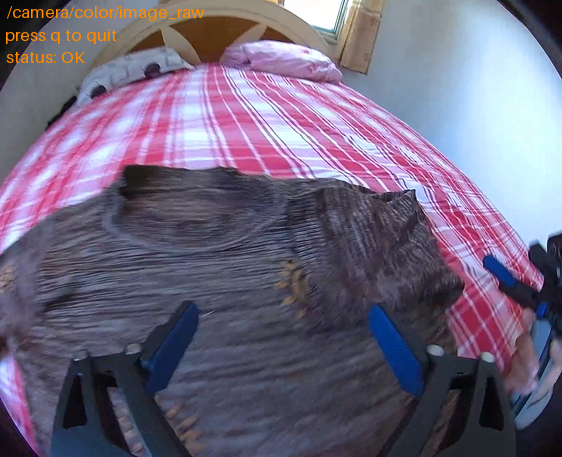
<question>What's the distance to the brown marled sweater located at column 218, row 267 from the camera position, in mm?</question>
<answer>158mm.</answer>
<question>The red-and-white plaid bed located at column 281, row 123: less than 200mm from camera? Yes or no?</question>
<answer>No.</answer>
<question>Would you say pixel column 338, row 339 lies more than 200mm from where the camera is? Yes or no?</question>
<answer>No.</answer>
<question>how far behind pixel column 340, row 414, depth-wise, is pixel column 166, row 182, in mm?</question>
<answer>84mm.</answer>
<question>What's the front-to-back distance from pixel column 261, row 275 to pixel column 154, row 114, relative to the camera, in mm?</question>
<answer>180mm.</answer>
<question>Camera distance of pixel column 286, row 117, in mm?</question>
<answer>392mm.</answer>
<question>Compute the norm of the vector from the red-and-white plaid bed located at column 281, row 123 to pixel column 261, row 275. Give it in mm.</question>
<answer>321mm.</answer>
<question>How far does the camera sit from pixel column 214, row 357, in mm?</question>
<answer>119mm.</answer>
